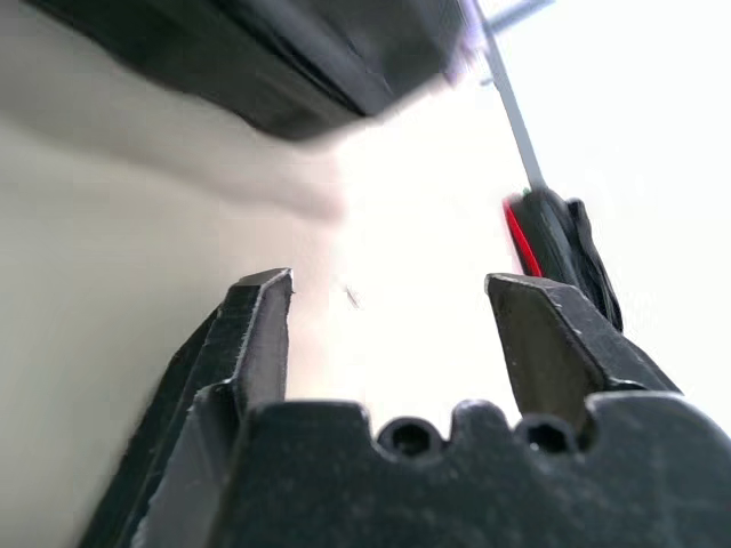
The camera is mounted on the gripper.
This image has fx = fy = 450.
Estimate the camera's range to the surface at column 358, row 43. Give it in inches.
5.1 in
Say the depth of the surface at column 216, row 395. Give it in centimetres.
6.1 cm
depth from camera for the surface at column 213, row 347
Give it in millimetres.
68 mm
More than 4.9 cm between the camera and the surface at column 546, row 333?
yes
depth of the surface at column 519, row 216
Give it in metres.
0.462 m
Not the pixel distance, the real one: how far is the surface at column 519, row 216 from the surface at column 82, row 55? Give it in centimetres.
42.8 cm
